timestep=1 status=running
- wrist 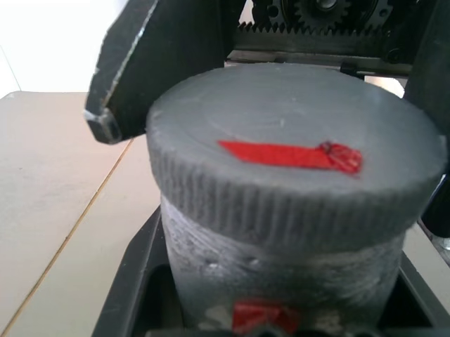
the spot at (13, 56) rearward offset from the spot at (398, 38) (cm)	65.1
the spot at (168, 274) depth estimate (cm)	6.2
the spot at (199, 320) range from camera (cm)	6.0
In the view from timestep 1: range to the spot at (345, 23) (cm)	8.4
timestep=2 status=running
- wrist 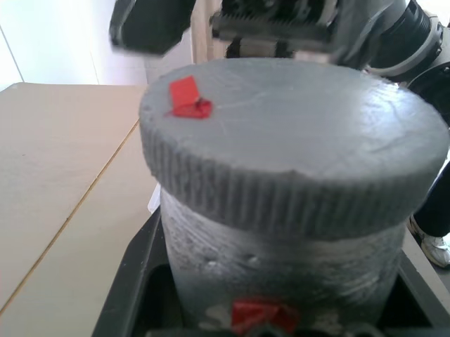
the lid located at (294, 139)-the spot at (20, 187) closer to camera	lid located at (294, 139)
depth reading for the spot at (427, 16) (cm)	23.0
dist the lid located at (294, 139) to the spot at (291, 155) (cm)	0.5
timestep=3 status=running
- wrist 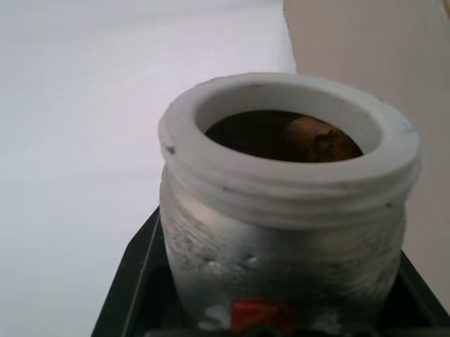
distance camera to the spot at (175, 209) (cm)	5.7
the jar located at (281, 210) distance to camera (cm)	5.5
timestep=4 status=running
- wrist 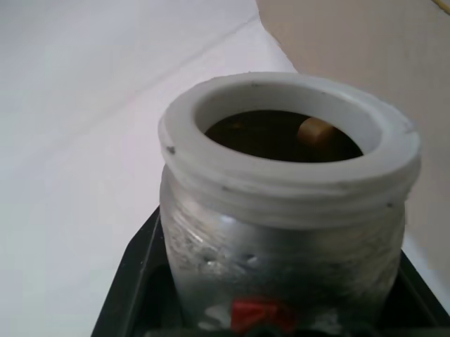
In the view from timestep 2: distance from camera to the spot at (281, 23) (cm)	10.3
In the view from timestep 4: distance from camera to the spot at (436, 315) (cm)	5.7
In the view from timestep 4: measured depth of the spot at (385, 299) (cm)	6.5
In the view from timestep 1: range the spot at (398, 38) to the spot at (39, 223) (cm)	37.5
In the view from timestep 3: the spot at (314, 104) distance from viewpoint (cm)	6.3
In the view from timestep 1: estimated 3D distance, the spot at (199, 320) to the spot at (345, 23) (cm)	9.2
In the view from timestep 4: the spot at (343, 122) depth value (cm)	6.1
